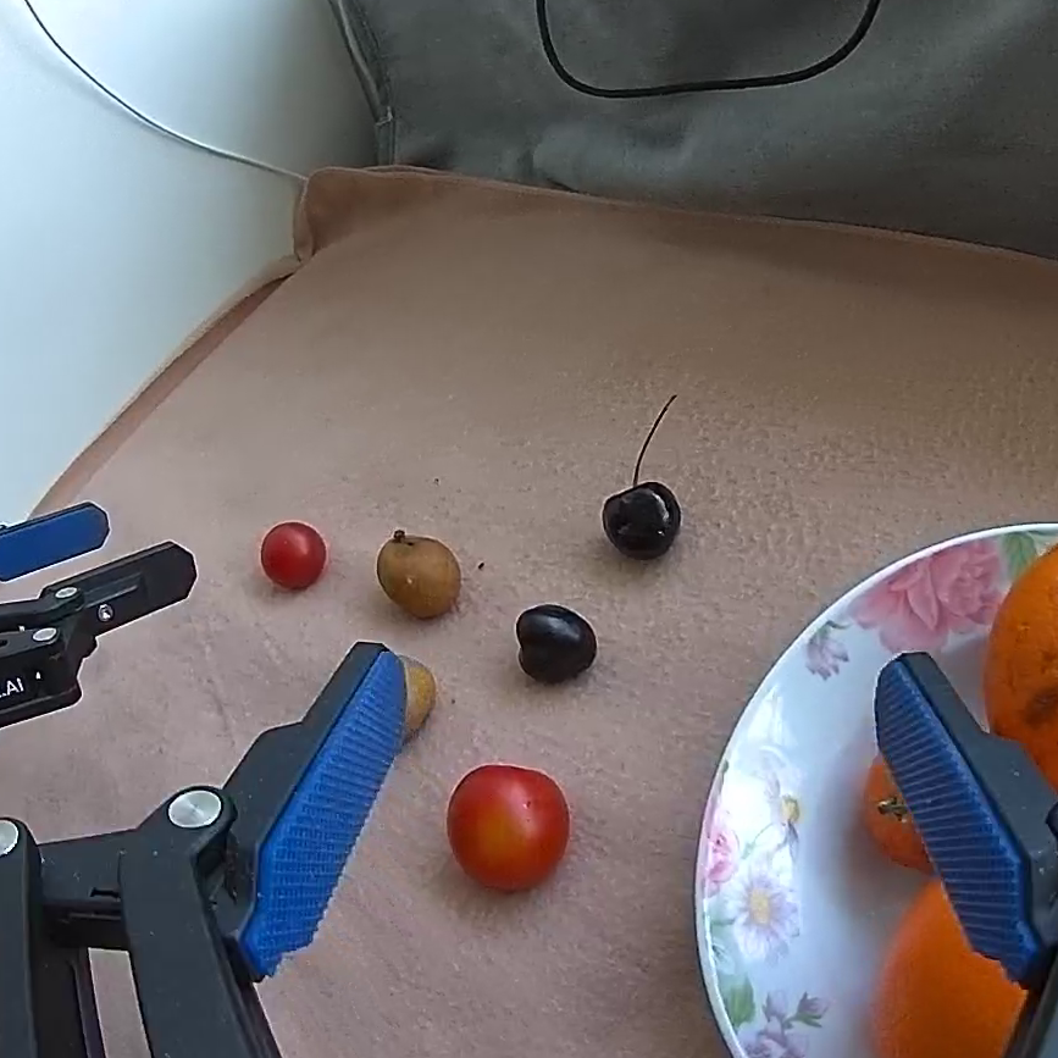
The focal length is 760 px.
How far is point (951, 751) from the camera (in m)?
0.085
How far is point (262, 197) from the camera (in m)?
0.414
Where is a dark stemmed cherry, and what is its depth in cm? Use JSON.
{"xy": [641, 519], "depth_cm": 23.8}
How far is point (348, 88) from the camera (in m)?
0.438
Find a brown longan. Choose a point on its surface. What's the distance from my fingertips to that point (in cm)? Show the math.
Where the fingertips would meet: pixel (641, 672), depth ≈ 12.9 cm
Brown longan: pixel (416, 575), depth ≈ 23.8 cm
Forward = object depth - fingertip depth = 23.8 - 12.9 = 10.9 cm
Right of the fingertips ≈ -7.3 cm
Down from the fingertips ≈ 0.0 cm
Straight-line distance = √(forward² + right² + down²) = √(10.9² + (-7.3)² + 0.0²) = 13.1 cm
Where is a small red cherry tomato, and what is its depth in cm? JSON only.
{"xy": [294, 555], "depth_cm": 26.1}
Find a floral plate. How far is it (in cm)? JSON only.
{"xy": [757, 863], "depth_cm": 15.1}
